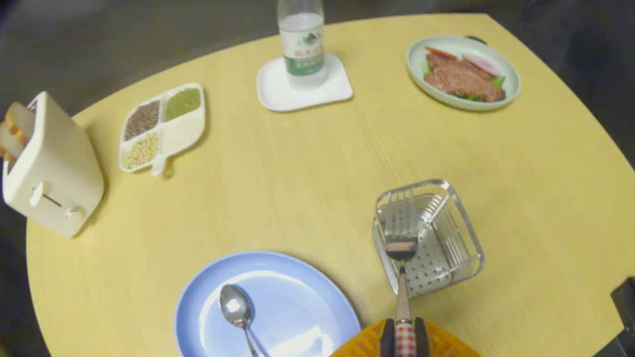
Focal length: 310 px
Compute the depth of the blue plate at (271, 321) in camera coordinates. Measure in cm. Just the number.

28.9

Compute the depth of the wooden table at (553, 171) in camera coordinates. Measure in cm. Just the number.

35.3

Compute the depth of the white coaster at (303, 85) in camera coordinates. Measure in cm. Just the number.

46.0

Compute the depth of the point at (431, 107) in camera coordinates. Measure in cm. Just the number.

44.1

